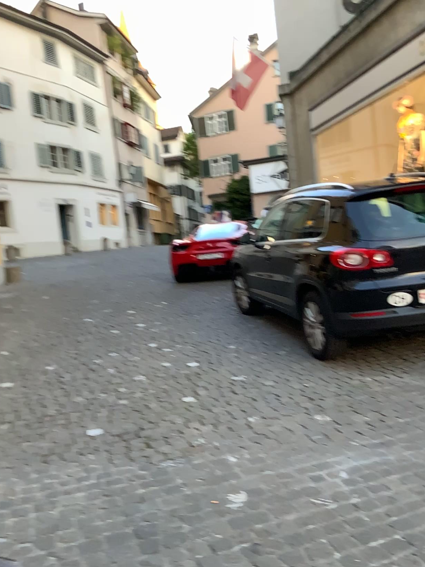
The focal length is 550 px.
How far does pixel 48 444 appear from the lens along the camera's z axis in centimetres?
354

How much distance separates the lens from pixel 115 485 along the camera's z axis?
114 inches

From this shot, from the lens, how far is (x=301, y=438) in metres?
3.39

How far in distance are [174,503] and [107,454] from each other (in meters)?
0.78

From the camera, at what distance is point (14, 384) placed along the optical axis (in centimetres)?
497

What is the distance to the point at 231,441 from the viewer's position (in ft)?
11.2

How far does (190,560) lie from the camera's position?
7.25 feet

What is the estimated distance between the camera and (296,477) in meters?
2.88

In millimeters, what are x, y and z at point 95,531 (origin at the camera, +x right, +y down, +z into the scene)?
(-524, 1109, 2454)

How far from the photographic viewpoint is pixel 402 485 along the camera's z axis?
273 centimetres

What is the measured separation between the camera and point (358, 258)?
472 centimetres

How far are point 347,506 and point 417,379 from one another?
2082 millimetres

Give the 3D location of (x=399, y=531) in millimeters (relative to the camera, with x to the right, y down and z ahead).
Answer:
(806, 1070, 2336)

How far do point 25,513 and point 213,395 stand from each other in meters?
1.97

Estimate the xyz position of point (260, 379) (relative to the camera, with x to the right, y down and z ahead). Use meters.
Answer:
(0.41, 0.83, 4.72)

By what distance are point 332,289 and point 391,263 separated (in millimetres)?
544
